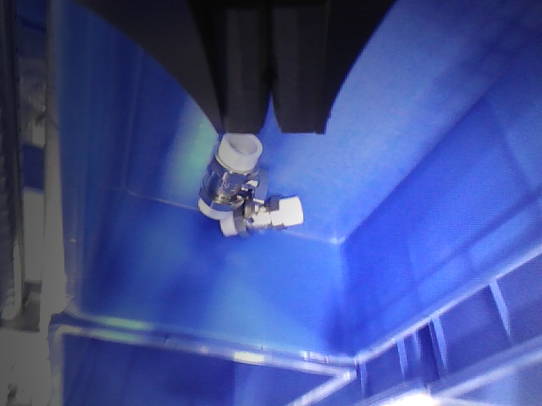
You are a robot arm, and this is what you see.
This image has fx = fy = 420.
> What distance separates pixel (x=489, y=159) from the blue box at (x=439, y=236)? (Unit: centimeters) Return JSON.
{"value_cm": 7.8}
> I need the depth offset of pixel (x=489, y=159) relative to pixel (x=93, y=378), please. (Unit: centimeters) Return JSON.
{"value_cm": -42.3}
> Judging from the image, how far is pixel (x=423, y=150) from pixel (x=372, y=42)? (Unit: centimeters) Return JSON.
{"value_cm": 13.1}
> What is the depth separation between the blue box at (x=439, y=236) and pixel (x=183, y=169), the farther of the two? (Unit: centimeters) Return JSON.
{"value_cm": 7.3}
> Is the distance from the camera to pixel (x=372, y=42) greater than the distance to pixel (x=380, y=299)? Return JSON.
{"value": false}
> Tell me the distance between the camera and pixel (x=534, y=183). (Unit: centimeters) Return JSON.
{"value_cm": 28.7}
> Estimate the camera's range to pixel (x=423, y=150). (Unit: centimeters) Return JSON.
{"value_cm": 41.2}
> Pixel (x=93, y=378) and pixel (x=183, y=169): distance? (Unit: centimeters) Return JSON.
{"value_cm": 51.5}
